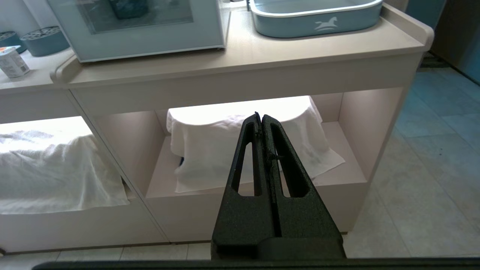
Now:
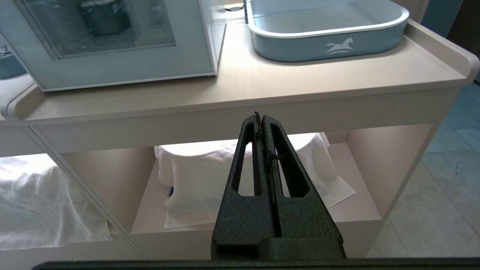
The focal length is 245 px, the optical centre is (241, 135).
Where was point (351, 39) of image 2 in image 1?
[335, 18]
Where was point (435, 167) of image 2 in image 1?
[422, 149]
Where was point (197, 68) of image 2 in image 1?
[209, 41]
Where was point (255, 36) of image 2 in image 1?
[256, 17]
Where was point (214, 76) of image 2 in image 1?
[223, 49]
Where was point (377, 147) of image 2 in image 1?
[363, 119]
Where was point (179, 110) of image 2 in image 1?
[195, 74]
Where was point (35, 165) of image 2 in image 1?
[60, 138]
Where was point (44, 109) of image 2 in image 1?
[82, 76]
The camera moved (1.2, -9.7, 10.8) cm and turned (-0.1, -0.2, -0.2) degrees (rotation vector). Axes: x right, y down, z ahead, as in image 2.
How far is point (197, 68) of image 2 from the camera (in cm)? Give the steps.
Same point in image 1: (209, 41)
Lens distortion: small
With the camera's turn undone = (209, 41) rotated by (0.1, 0.2, 0.2) degrees = (210, 40)
Disparity in y = 40 − 68 = -28 px
Pixels from centre = 40 − 135 = -95 px
Depth = (focal length × move down − pixels from centre × move ahead) / disparity = (245 × (-9.7) − (-95) × 10.8) / (-28) = (-2376.5 − (-1026)) / (-28) = -1350.5 / (-28) = 48.2 cm
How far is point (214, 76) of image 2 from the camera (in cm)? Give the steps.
Same point in image 1: (223, 49)
Lens distortion: small
With the camera's turn undone = (223, 49) rotated by (0.1, 0.2, 0.2) degrees = (224, 48)
Disparity in y = 48 − 76 = -28 px
Pixels from centre = 48 − 135 = -87 px
Depth = (focal length × move down − pixels from centre × move ahead) / disparity = (245 × (-9.7) − (-87) × 10.8) / (-28) = (-2376.5 − (-939.6)) / (-28) = -1436.9 / (-28) = 51.3 cm
